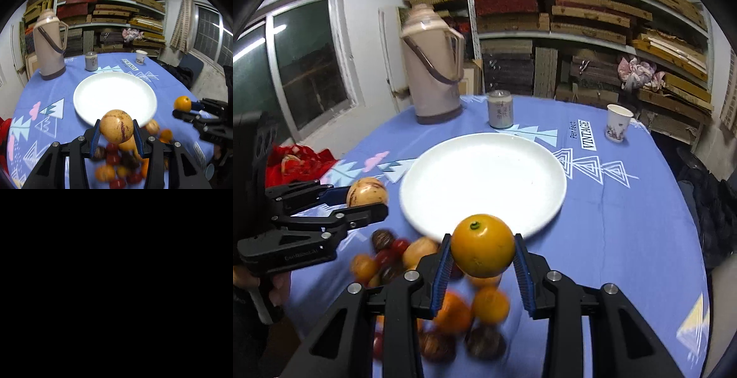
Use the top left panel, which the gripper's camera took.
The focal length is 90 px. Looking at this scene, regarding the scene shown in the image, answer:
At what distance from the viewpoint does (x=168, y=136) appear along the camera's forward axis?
178 millimetres

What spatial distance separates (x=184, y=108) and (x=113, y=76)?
29.5cm

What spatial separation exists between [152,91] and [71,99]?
0.282 meters

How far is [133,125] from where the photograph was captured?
0.106 metres

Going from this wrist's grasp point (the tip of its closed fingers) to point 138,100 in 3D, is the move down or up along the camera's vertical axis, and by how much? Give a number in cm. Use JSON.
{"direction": "up", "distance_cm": 2.8}

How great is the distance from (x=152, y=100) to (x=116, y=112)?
19.9 centimetres

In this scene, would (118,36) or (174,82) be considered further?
(118,36)

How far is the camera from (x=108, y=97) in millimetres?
295

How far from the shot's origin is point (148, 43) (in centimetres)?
125.8

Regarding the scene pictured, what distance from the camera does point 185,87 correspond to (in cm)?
40.0

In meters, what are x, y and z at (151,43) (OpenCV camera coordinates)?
(0.613, -0.978, 1.266)

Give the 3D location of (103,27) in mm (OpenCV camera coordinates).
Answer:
(-210, -1104, 1045)

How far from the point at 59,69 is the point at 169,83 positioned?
58.6cm

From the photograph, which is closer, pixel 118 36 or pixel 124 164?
pixel 124 164

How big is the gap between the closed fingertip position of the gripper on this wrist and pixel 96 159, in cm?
9.8

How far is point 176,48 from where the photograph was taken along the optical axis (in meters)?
1.173

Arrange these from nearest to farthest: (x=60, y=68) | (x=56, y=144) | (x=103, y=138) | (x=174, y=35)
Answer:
(x=56, y=144)
(x=103, y=138)
(x=60, y=68)
(x=174, y=35)

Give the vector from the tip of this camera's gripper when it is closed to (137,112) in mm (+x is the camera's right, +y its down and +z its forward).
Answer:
(61, 6, 128)

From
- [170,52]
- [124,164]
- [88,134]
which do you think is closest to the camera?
[88,134]

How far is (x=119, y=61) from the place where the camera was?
1.796ft

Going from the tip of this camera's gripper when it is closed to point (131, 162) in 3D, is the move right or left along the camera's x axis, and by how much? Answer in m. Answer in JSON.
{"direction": "right", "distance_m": 0.026}

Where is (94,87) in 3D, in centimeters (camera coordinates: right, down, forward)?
(-8.3, -4.1, 31.8)

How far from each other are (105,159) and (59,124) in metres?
0.161

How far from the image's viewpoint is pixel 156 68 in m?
0.528

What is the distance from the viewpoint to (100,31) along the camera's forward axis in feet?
3.569

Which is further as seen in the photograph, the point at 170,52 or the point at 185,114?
the point at 170,52

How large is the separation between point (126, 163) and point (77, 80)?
36.4 centimetres
